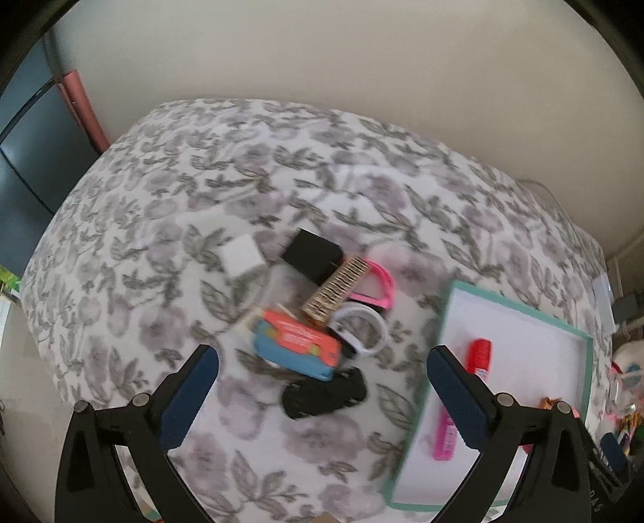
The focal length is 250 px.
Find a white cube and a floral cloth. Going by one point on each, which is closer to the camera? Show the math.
White cube: at (241, 257), depth ≈ 24.2 cm
Floral cloth: at (281, 160), depth ≈ 33.7 cm
Comparison: 24.2 < 33.7
Closer: white cube
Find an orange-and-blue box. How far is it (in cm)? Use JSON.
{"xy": [298, 345], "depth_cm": 19.0}
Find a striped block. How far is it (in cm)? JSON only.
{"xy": [333, 291], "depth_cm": 21.6}
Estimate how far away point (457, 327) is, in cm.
23.1
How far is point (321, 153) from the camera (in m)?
0.34
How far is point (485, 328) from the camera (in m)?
0.23
